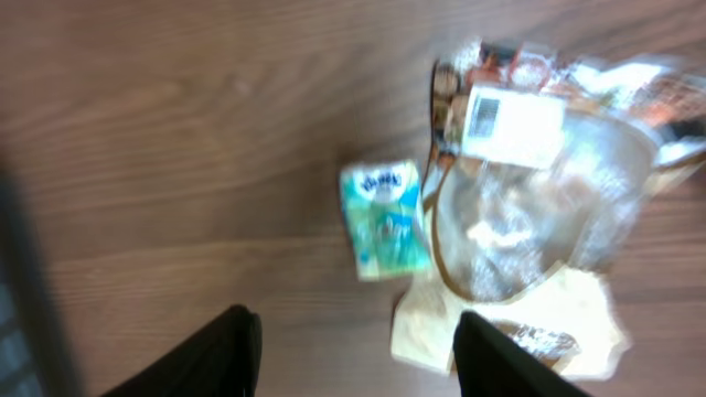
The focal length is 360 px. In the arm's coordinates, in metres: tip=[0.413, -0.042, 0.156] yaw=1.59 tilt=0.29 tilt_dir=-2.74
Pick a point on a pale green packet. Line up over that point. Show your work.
Pale green packet: pixel (381, 199)
Going straight down, the gripper lands at: (376, 213)
Offset right in the image ≈ 0.002 m
Offset up in the image ≈ 0.009 m
Image right, in the arm's axes = (cos(yaw), sin(yaw)) = (cos(1.59), sin(1.59)) = (-0.019, 1.000)
Image up, in the arm's axes = (-sin(yaw), cos(yaw)) = (-1.000, -0.019)
Move = offset right × image right + offset up × image up = 0.002 × (-0.019, 1.000) + 0.009 × (-1.000, -0.019) = (-0.009, 0.002) m
New position = tip + move = (0.413, -0.042) + (-0.009, 0.002) = (0.404, -0.040) m
Length of the move = √((-0.009)² + 0.002²) = 0.009 m
Already lined up (within 0.02 m)? 0.009 < 0.02, so yes
